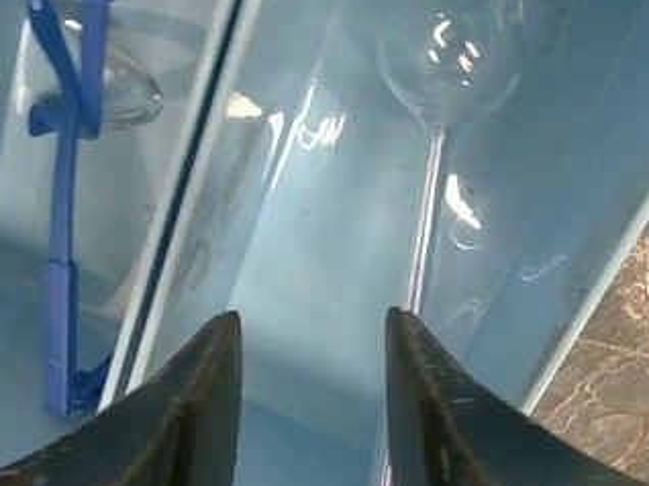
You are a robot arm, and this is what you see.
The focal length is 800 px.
Estimate how far from the lens the pale blue rectangular plastic box at (637,139) is. Report lengths in mm.
About 142 millimetres

Estimate how far from the lens the spot at pixel (209,466) is. Report lengths in mm.
About 106 millimetres

Estimate how far from the lens the spot at pixel (290,431) is. Report lengths in mm.
About 240 millimetres

Estimate how far from the lens the spot at pixel (515,64) is. Report lengths in mm.
About 188 millimetres

Estimate how far from the lens the spot at pixel (27,164) is. Report lengths in mm.
About 233 millimetres

Estimate how far from the lens the spot at pixel (235,54) is. Report lengths in mm.
About 134 millimetres

Looking at this photo, what's the depth of the spot at pixel (594,221), in mm?
About 148 millimetres

the depth at the spot at pixel (17,403), in mm?
About 212 millimetres

